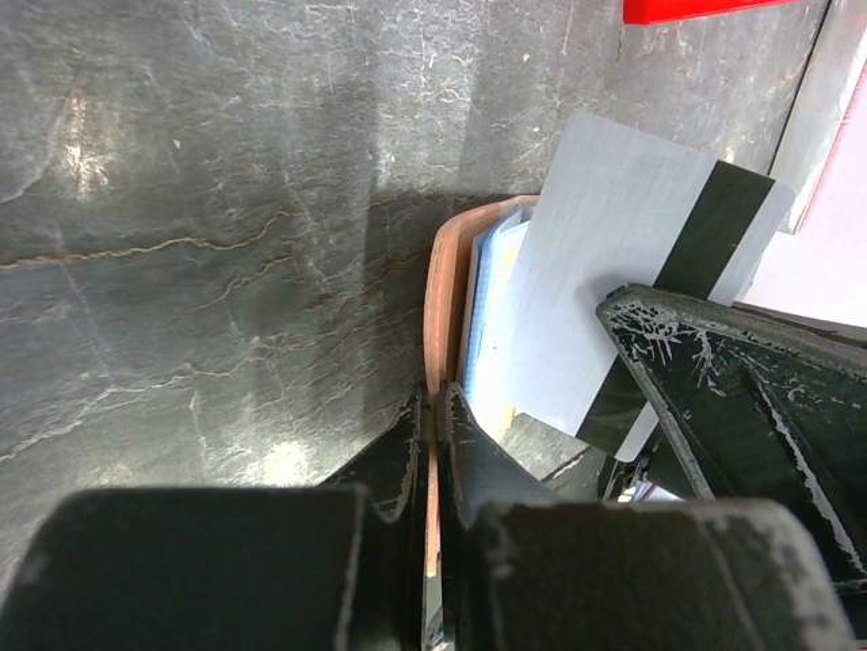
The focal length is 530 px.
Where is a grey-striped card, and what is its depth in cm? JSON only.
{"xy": [642, 209], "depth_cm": 12.7}
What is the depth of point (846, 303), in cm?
62.0
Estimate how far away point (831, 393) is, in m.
0.116
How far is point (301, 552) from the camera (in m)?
0.031
